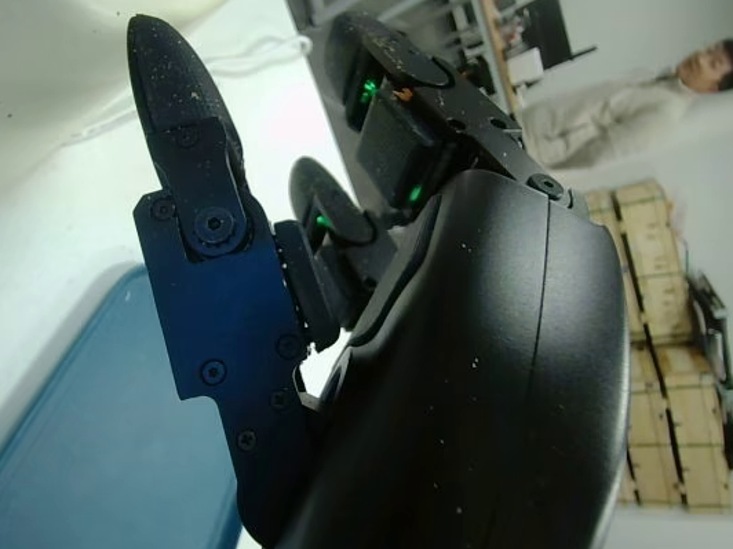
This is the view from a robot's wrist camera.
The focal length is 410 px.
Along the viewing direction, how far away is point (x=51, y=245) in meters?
0.22
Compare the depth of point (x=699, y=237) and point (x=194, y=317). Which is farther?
point (x=699, y=237)
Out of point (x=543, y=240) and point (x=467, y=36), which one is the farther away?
point (x=467, y=36)
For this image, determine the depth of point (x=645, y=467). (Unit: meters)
2.67
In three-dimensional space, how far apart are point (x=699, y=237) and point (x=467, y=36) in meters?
2.03
